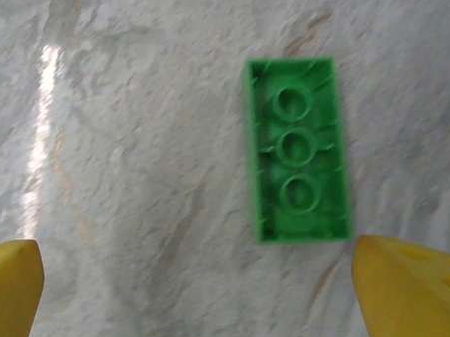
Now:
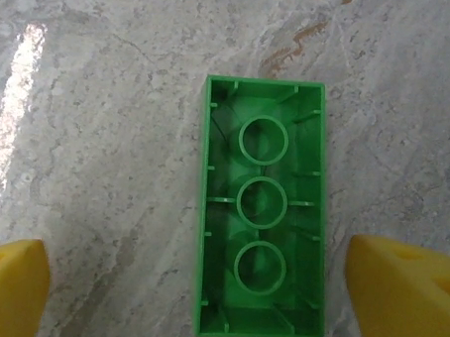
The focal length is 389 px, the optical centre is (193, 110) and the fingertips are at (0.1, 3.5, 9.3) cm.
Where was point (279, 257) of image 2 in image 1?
[314, 184]
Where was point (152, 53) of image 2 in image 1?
[199, 51]
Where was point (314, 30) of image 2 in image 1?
[322, 20]
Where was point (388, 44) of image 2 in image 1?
[381, 24]
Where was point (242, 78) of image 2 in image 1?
[271, 60]
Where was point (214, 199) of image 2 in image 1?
[261, 150]
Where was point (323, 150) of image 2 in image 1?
[338, 108]
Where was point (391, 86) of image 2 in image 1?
[387, 56]
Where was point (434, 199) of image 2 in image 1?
[432, 140]
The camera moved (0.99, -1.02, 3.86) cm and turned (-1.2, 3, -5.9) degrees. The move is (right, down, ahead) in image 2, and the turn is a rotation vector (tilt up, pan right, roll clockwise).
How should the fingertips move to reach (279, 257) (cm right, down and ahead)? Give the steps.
In image 1: (314, 184)
Lens distortion: small
Corrected for the turn = (314, 184) rotated by (1.2, -3, 5.9) degrees = (284, 185)
Shift in y = 185 - 257 = -72 px
Pixels from centre = 185 - 110 = 75 px
Depth = (focal length * move down - pixels from centre * move ahead) / shift = (389 * (-1.02) - 75 * 3.86) / (-72) = (-396.78 - 289.5) / (-72) = -686.28 / (-72) = 9.5 cm
Right of the camera = (x - centre x) * depth / focal length = (279 - 193) * 9.5 / 389 = 2.1 cm
Down from the camera = (y - centre y) * depth / focal length = (257 - 110) * 9.5 / 389 = 3.6 cm
From the fingertips = (right, down, depth) - fingertips = (2.1, 3.6, 9.5) - (0.1, 3.5, 9.3) = (2.0, 0.1, 0.2) cm
Between the fingers? maybe
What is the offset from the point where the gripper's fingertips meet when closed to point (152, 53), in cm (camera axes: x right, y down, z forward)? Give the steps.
In image 1: (199, 51)
Lens distortion: small
Corrected for the turn = (199, 51) rotated by (1.2, -3, 5.9) degrees = (185, 43)
Shift in x = 185 - 152 = 33 px
Pixels from centre = 185 - 193 = -8 px
Depth = (focal length * move right - pixels from centre * move ahead) / shift = (389 * 0.99 - (-8) * 3.86) / 33 = (385.11 - (-30.88)) / 33 = 415.99 / 33 = 12.6 cm
Right of the camera = (x - centre x) * depth / focal length = (152 - 193) * 12.6 / 389 = -1.3 cm
Down from the camera = (y - centre y) * depth / focal length = (53 - 110) * 12.6 / 389 = -1.8 cm
From the fingertips = (right, down, depth) - fingertips = (-1.3, -1.8, 12.6) - (0.1, 3.5, 9.3) = (-1.4, -5.3, 3.3) cm
Between the fingers? no
